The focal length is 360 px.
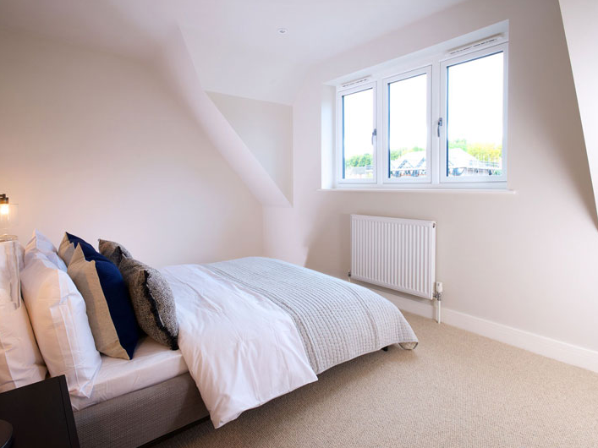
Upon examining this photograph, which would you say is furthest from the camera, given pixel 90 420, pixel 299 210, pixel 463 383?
pixel 299 210

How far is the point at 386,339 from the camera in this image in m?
2.18

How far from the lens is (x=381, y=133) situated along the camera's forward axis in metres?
3.48

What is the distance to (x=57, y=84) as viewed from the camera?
3.30m

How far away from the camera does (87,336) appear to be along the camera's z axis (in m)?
1.35

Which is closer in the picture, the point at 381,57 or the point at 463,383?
the point at 463,383

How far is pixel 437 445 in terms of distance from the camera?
156cm

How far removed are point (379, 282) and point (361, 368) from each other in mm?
1261

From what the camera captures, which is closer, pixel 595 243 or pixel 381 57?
pixel 595 243

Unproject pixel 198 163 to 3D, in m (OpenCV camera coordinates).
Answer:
(-1.21, -0.73, 4.26)

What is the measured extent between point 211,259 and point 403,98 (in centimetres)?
285

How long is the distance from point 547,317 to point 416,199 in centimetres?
123

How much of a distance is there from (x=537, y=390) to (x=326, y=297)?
123 centimetres

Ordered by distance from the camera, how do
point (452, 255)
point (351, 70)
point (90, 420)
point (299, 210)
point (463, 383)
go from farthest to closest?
point (299, 210), point (351, 70), point (452, 255), point (463, 383), point (90, 420)

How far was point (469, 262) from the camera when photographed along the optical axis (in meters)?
2.75

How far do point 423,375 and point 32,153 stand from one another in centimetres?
369

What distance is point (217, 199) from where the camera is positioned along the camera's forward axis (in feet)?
14.6

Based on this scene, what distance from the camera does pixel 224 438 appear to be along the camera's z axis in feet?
5.21

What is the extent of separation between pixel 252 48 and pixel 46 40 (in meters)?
1.89

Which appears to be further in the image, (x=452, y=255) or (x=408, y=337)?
(x=452, y=255)

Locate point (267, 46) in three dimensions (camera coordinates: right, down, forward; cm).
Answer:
(-30, -166, 334)

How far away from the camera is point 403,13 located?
9.01ft

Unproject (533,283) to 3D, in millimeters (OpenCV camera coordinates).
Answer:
(1567, 399, 2433)
